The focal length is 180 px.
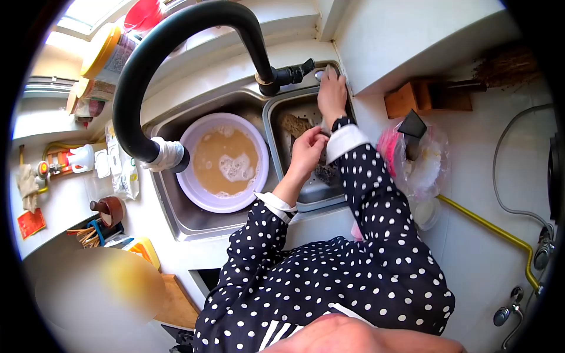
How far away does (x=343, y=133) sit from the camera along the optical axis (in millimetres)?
341

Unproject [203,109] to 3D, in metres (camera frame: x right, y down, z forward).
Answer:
(-0.252, -0.213, 0.478)

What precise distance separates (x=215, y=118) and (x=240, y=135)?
0.357ft

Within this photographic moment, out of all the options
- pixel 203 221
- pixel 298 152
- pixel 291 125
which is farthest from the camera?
pixel 203 221

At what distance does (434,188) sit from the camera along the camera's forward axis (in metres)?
0.31

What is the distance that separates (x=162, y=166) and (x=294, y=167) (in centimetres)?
23.2

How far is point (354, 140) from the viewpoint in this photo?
0.33m

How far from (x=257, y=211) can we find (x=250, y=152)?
12.33 inches

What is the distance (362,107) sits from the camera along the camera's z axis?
409mm

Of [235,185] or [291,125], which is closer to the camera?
[291,125]

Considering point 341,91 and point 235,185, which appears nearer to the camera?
point 341,91

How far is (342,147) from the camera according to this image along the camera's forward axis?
1.125ft

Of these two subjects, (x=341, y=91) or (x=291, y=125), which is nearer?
(x=341, y=91)

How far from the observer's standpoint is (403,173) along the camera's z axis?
0.29 meters

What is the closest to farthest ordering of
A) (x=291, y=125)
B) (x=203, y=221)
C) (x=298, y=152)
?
1. (x=298, y=152)
2. (x=291, y=125)
3. (x=203, y=221)

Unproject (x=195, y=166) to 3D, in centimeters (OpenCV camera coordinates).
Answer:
(-33.6, -5.2, 60.9)

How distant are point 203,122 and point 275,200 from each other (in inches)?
16.13

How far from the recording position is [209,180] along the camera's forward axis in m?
0.62

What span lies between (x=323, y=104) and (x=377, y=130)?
167mm

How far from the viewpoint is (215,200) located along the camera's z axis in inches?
22.99

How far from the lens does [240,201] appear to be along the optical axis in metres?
0.59

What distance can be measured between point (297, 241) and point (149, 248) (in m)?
0.50

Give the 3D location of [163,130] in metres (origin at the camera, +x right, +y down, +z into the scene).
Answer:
(-0.393, -0.157, 0.464)
